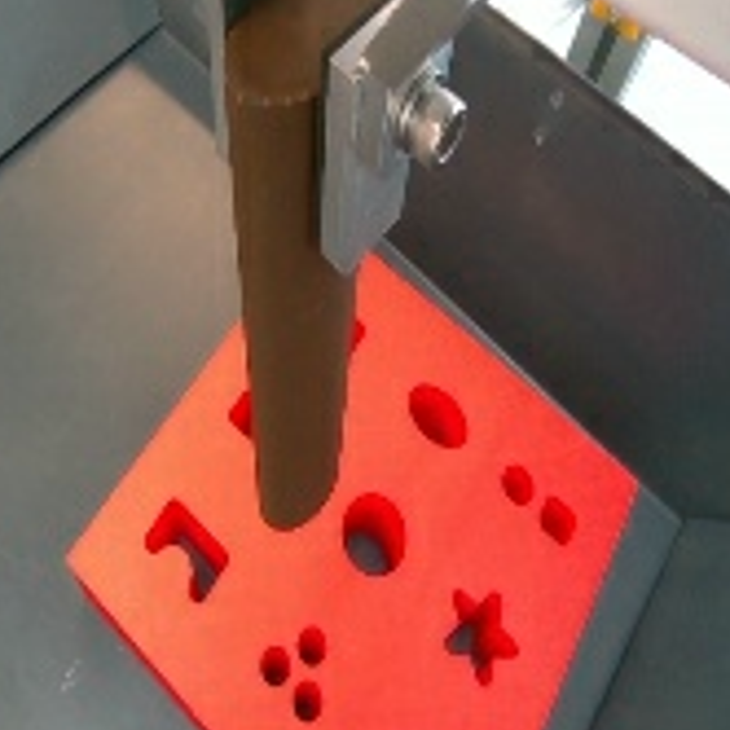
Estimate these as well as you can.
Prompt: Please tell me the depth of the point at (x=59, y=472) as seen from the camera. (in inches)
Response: Its depth is about 16.3 in.

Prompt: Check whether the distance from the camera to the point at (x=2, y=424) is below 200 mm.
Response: No

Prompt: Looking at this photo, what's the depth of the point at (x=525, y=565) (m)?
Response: Around 0.394 m.

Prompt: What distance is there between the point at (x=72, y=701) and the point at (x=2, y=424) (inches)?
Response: approx 5.5 in

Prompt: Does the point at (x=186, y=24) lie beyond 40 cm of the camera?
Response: Yes

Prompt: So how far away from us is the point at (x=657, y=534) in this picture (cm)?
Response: I'd say 47.1 cm.

